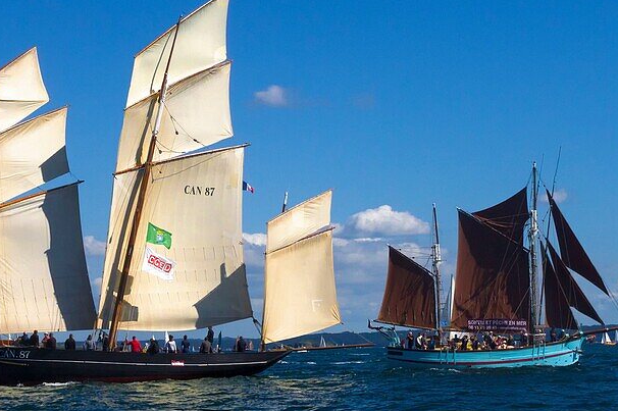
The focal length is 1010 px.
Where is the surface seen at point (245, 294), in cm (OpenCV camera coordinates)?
(-444, 615, 7007)

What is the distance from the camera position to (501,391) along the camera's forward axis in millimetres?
66651

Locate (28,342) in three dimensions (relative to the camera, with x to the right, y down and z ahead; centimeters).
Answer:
(-1800, 878, 6376)

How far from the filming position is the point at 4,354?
62283mm

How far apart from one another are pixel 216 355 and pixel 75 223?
514 inches

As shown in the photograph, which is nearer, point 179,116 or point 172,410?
point 172,410

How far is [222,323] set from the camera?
69.5 meters

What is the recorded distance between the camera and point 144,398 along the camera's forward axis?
5547cm

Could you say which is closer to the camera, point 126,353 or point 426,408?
point 426,408

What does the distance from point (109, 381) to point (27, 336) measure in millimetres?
7465

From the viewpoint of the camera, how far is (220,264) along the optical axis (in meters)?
68.9

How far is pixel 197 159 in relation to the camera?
223 feet

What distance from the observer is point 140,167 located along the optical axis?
68.5 meters

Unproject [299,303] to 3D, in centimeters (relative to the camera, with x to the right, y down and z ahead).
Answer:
(-73, 701, 7280)

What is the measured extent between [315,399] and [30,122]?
26112mm

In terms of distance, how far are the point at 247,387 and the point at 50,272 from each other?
14.9m

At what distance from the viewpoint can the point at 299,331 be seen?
73.4 m

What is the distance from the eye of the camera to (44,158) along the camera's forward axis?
66070mm

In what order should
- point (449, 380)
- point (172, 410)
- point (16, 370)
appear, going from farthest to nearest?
point (449, 380) → point (16, 370) → point (172, 410)

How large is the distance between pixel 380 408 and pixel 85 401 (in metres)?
15.6

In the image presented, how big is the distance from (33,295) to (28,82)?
1425 cm

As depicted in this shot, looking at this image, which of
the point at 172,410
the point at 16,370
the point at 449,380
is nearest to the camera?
the point at 172,410

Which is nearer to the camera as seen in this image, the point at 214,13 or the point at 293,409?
the point at 293,409
